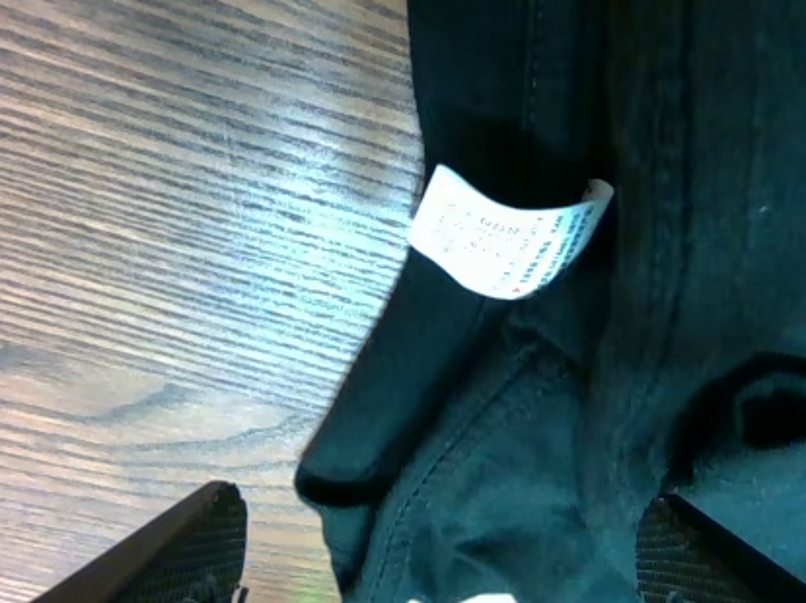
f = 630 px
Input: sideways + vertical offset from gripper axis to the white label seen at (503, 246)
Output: right: 1.1 cm, up: 3.1 cm
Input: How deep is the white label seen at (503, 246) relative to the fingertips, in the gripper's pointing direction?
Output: 3.1 cm
